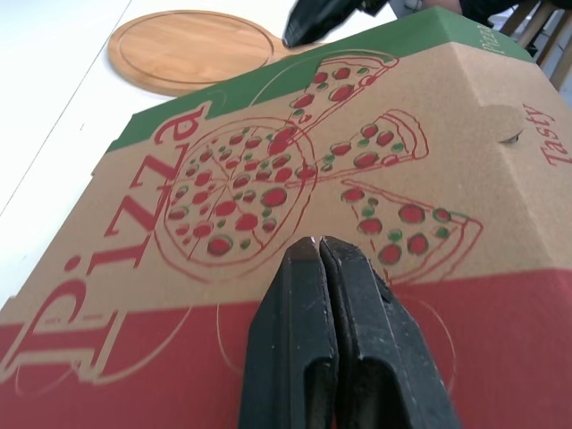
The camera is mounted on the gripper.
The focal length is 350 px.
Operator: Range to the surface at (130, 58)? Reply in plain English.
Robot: Seen from the camera, the surface at (130, 58) lies at a depth of 379 mm.
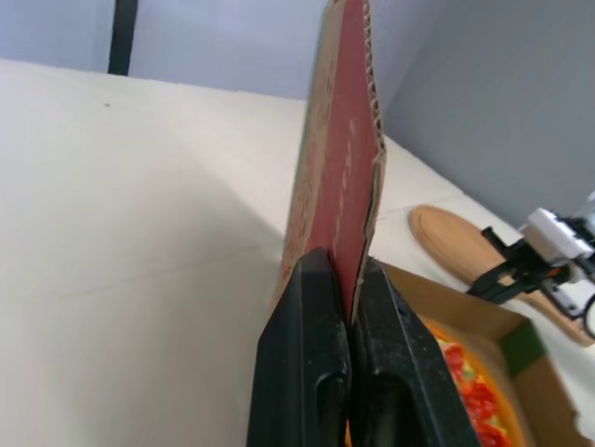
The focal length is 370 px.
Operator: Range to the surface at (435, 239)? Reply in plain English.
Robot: Seen from the camera, the surface at (435, 239) lies at a depth of 523 mm.
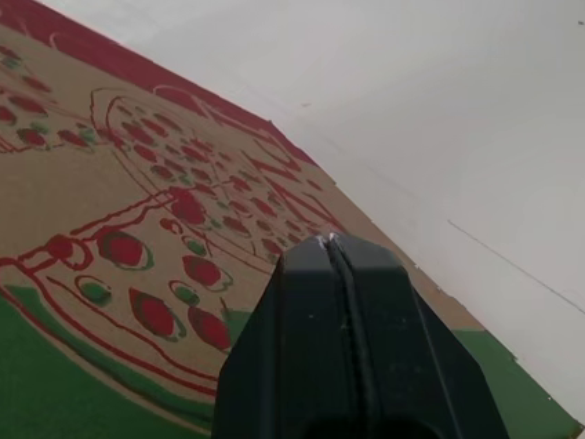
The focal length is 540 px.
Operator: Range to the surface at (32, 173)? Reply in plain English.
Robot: Seen from the camera, the surface at (32, 173) lies at a depth of 109 mm.
